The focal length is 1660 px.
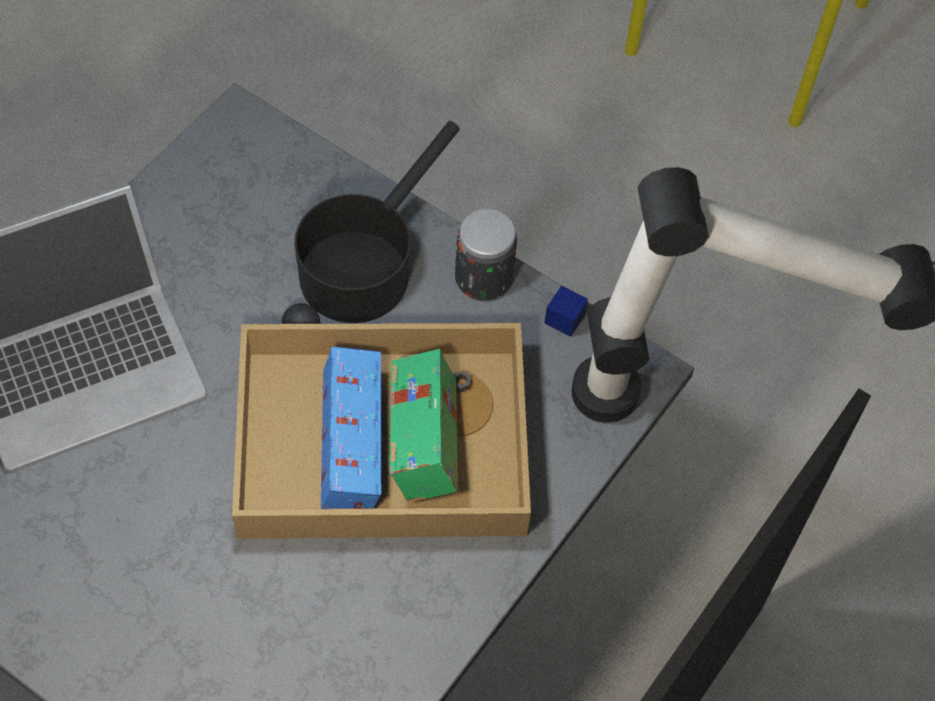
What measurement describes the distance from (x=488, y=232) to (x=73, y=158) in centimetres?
127.3

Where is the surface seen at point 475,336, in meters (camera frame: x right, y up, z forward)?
(0.012, 0.020, 2.403)

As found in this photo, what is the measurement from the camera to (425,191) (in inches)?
131.68

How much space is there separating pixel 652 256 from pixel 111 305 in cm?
84.9

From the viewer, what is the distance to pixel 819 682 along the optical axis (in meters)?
2.850

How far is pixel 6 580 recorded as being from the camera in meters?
2.239

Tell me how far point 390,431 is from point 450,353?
0.216m

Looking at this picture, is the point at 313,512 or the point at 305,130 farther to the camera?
the point at 305,130

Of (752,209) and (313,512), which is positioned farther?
(752,209)

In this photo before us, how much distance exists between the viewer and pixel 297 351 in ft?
7.956

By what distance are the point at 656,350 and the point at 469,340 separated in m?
0.283

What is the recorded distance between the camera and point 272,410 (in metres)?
2.384

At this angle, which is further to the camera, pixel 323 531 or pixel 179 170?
pixel 179 170

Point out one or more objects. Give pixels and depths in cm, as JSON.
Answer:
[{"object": "block", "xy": [566, 311], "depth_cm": 243.9}, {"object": "pot", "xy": [361, 248], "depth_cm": 253.1}]

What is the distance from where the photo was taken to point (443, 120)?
3.438m

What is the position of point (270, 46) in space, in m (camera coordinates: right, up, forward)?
(-0.417, 0.645, 3.521)

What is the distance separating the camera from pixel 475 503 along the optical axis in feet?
7.617

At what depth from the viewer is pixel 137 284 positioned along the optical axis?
2451 mm
